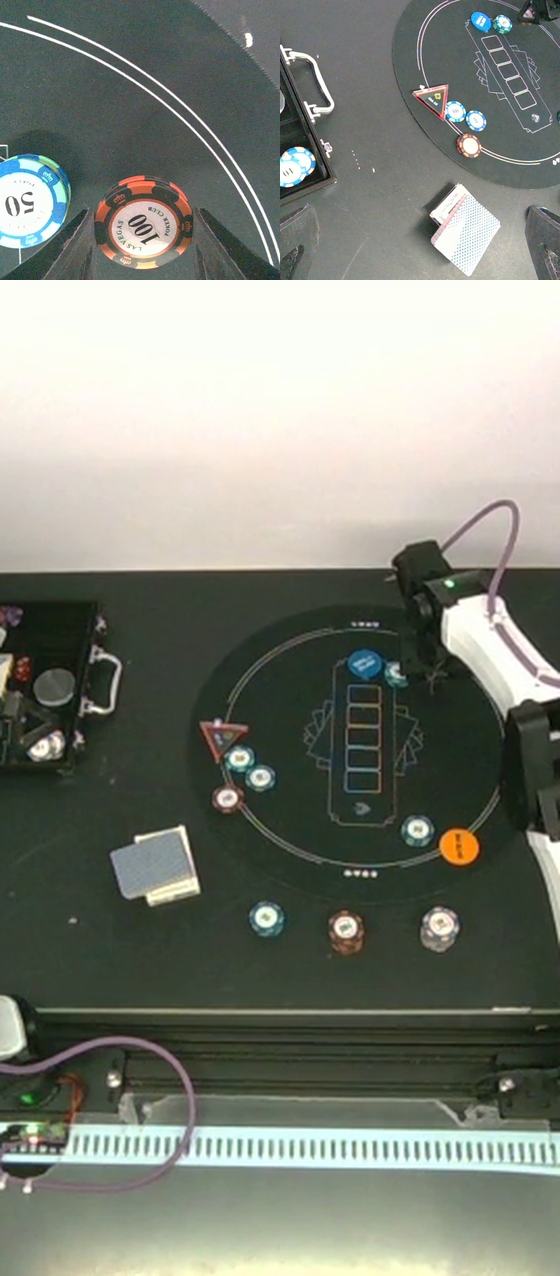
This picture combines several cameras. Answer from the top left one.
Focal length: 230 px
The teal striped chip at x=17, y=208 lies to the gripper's left.
